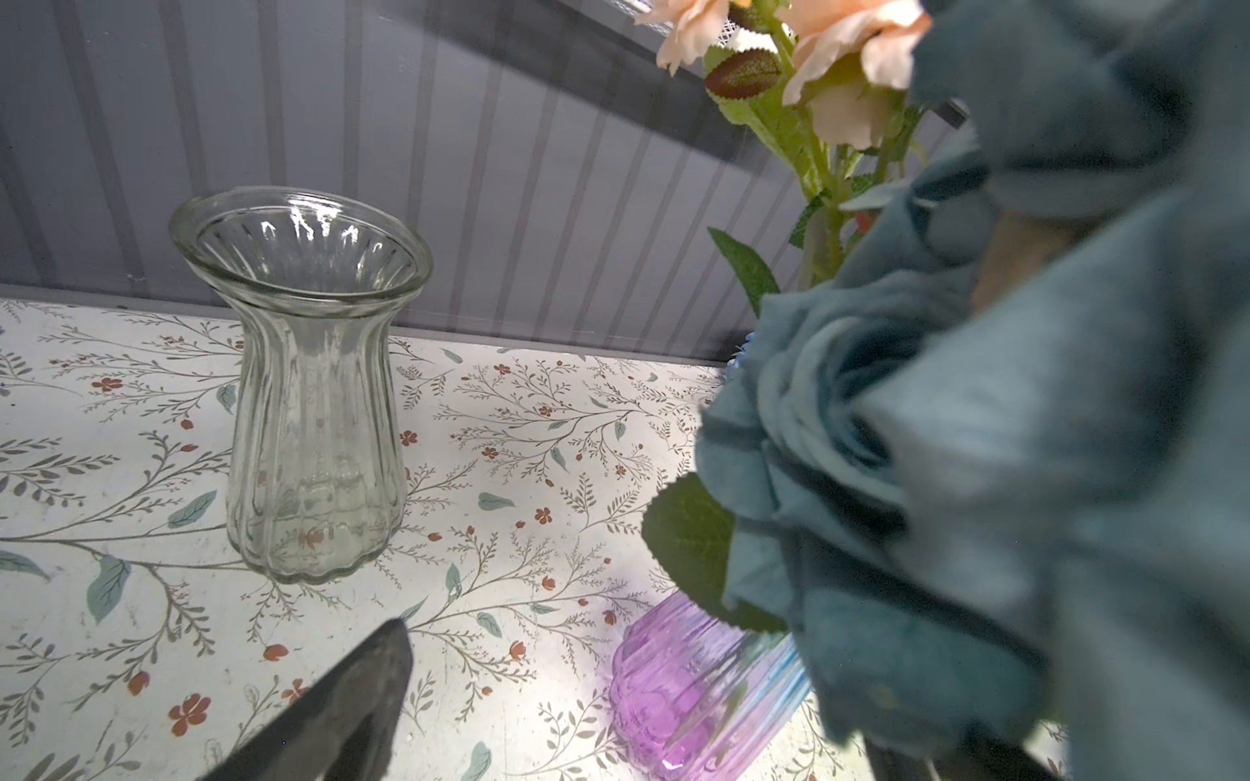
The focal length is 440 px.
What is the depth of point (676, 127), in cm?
50.0
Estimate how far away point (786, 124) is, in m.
0.16
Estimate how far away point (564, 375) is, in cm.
55.8
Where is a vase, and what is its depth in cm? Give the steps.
Location: (314, 264)
Opposite edges: (290, 189), (361, 561)
Span in the image = √((361 − 290)² + (561 − 189)²) = 379 px
Physical span ≈ 21.5 cm
Depth = focal length × physical span / span in the image = 440 × 21.5 / 379 = 25.0 cm
